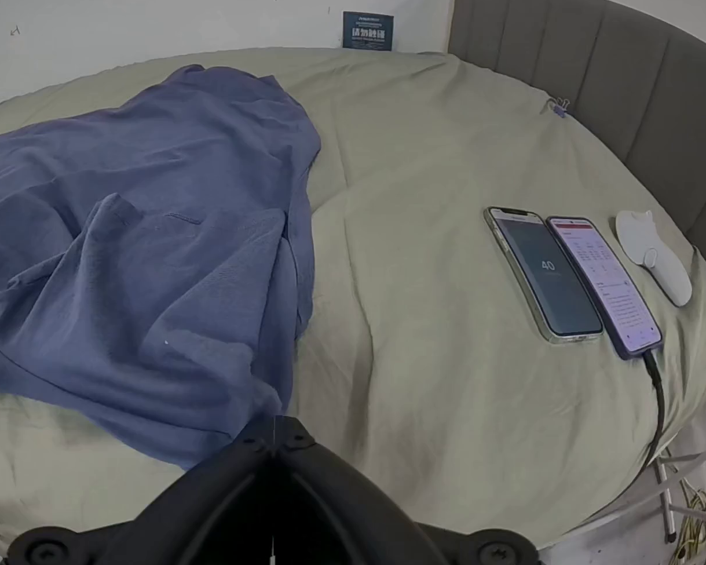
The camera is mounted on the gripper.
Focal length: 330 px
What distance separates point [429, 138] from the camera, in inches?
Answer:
15.1 in or so.
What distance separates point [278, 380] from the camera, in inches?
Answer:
6.2 in or so.
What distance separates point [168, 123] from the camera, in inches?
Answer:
13.0 in or so.
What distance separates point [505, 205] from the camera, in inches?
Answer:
12.5 in or so.
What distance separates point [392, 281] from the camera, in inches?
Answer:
9.0 in or so.
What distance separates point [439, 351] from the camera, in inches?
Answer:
7.8 in or so.
